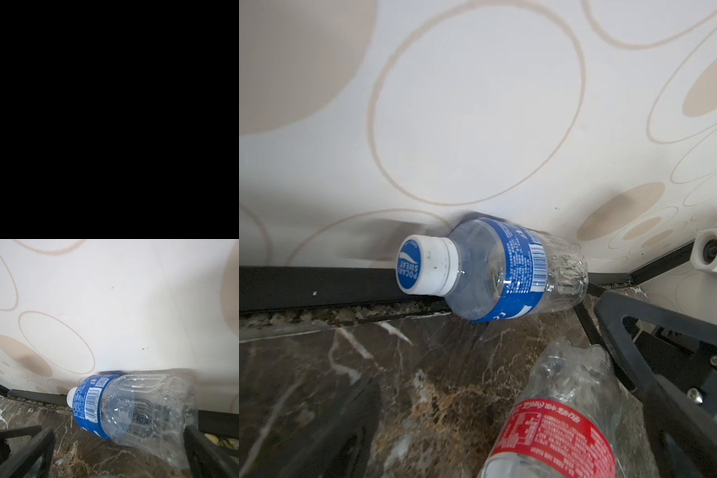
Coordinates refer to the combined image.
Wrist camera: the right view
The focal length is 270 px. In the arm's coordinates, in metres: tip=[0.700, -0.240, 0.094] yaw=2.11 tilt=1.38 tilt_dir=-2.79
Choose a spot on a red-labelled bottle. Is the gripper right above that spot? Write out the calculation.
Red-labelled bottle: at (558, 423)
Going straight down, the gripper lands at: (404, 437)
Offset right in the picture ≈ 0.053 m
Offset up in the picture ≈ 0.005 m
Picture right, in the arm's axes = (cos(yaw), sin(yaw)) = (cos(2.11), sin(2.11)) = (-0.513, 0.858)
Picture up, in the arm's axes = (-sin(yaw), cos(yaw)) = (-0.858, -0.513)
Move = offset right × picture right + offset up × picture up = 0.053 × (-0.513, 0.858) + 0.005 × (-0.858, -0.513) = (-0.031, 0.043) m
New position = tip + move = (0.700, -0.240) + (-0.031, 0.043) = (0.669, -0.197) m
Length of the move = √((-0.031)² + 0.043²) = 0.053 m
Lined up (within 0.02 m)? 0.053 ≥ 0.02, so no
